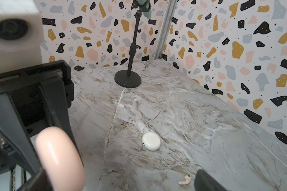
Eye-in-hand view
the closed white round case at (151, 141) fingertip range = 32.1 centimetres
